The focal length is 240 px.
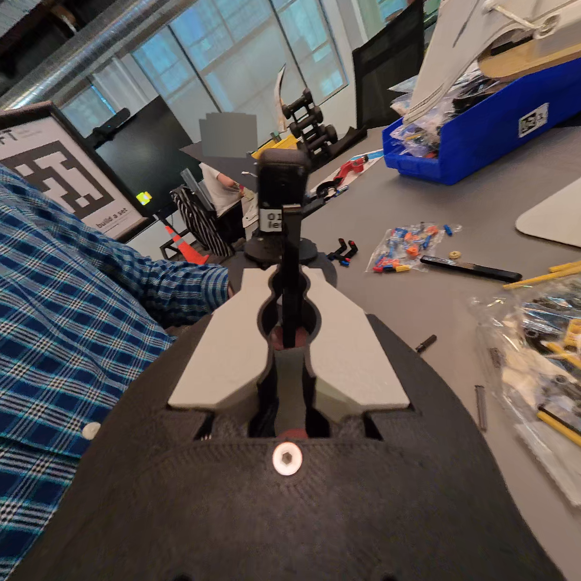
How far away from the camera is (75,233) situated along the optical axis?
0.301 metres

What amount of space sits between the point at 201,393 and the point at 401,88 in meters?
0.612

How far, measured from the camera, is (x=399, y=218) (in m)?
0.436

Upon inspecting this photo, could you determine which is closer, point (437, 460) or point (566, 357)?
point (437, 460)

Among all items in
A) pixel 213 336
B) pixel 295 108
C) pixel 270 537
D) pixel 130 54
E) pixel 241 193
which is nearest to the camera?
pixel 270 537

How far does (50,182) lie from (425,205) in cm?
77.8

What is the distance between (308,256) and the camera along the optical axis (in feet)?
0.748

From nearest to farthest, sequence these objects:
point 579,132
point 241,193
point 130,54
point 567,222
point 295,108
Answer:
1. point 567,222
2. point 579,132
3. point 295,108
4. point 241,193
5. point 130,54

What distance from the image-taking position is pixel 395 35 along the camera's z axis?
96.9cm

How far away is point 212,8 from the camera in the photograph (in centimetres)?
368.6

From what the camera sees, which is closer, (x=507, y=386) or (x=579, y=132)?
(x=507, y=386)

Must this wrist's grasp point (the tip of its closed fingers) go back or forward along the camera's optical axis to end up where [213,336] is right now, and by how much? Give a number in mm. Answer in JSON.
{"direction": "back", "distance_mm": 69}

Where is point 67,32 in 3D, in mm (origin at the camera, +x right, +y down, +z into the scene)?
(-2790, -3229, 3048)

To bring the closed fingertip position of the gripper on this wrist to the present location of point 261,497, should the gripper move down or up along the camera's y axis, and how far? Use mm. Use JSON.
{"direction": "down", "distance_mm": 52}

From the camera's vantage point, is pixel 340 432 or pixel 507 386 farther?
pixel 507 386

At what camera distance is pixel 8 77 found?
303.4 centimetres

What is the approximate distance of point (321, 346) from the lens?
0.081 meters

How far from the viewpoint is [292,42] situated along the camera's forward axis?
4.068 m

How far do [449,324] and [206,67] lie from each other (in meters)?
5.463

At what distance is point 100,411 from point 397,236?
0.415m

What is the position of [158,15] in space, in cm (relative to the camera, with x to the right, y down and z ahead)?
(-174.0, -361.3, 320.4)

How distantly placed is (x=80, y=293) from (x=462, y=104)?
1.838 feet

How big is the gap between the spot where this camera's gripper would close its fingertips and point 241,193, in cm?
215.0

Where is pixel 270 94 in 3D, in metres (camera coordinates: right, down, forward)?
(-0.357, -3.473, 4.321)

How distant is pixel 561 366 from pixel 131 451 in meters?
0.260

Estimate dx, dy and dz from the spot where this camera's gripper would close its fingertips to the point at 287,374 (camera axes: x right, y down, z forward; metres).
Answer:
(-0.005, 0.121, 0.156)

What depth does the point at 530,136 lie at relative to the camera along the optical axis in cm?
39.4
